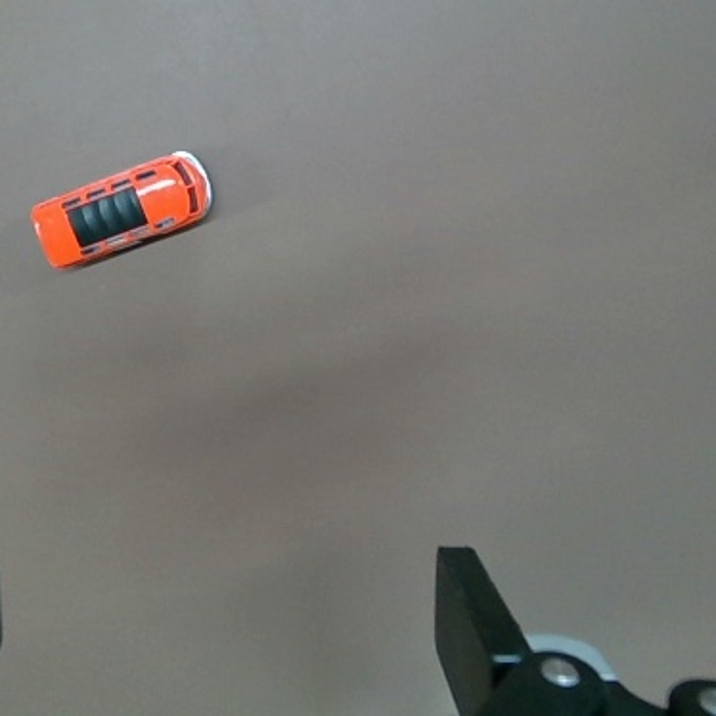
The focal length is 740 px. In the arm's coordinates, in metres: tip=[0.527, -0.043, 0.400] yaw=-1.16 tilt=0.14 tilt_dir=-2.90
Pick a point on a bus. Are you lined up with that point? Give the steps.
Bus: pixel (123, 215)
Spot straight below the gripper: (264, 242)
Error right in the image ~ -0.094 m
Error up in the image ~ 0.030 m
Image right, in the arm's axes = (cos(yaw), sin(yaw)) = (cos(-1.16), sin(-1.16)) = (0.399, -0.917)
Image up, in the arm's axes = (-sin(yaw), cos(yaw)) = (0.917, 0.399)
Move = error right * image right + error up * image up = -0.094 * (0.399, -0.917) + 0.030 * (0.917, 0.399) = (-0.010, 0.098) m
Target = tip + move = (0.527, -0.043) + (-0.010, 0.098) = (0.517, 0.055) m
Length of the move = sqrt((-0.010)**2 + 0.098**2) = 0.099 m
Lined up (within 0.02 m)? 0.099 >= 0.02, so no
